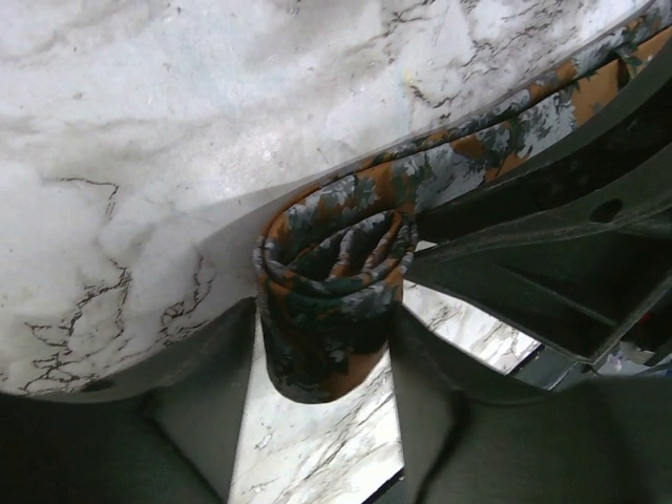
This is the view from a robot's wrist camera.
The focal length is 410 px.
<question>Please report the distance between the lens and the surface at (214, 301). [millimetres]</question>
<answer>151 mm</answer>
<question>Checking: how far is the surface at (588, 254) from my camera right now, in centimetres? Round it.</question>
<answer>14 cm</answer>
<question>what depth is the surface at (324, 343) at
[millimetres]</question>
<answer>127 mm</answer>
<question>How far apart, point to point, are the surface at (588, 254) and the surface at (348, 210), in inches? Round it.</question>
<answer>3 in</answer>
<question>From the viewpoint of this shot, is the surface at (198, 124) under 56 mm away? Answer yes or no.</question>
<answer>no</answer>
